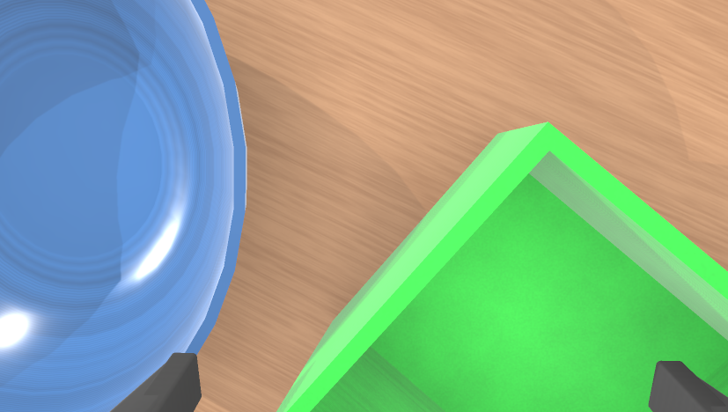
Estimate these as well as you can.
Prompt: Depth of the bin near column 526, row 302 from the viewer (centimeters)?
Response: 15.5 cm

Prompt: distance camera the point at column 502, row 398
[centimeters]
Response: 16.1 cm

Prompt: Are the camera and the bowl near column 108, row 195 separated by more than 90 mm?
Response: yep

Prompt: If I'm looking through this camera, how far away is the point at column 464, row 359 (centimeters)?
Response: 16.1 cm

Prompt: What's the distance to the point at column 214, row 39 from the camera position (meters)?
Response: 0.111 m

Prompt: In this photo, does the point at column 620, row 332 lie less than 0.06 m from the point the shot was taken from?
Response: nope

